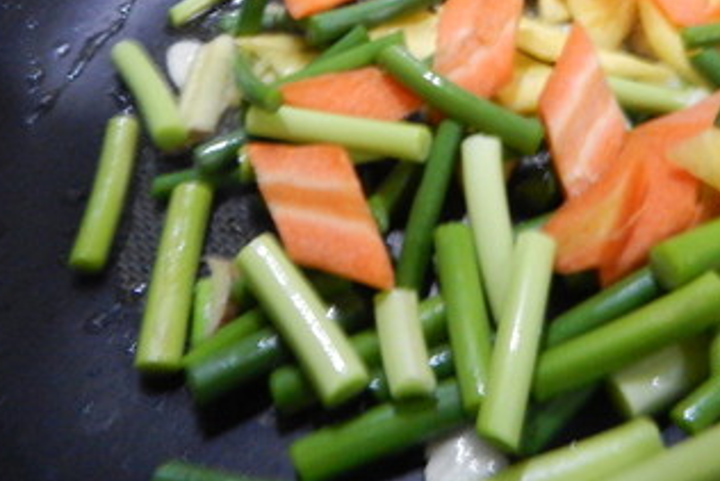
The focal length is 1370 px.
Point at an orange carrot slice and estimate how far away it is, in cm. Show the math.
Location: (661, 185)
Endpoints: (618, 279), (702, 99)
Size in the image = sqrt((702 - 618)^2 + (279 - 99)^2) = 199 px
Physical size ≈ 3.6 cm
Distance = focal length * physical size / size in the image = 1370 * 3.6 / 199 = 24.8 cm
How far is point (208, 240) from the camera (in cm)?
27.5
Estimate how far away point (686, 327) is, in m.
0.23
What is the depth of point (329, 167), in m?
0.26
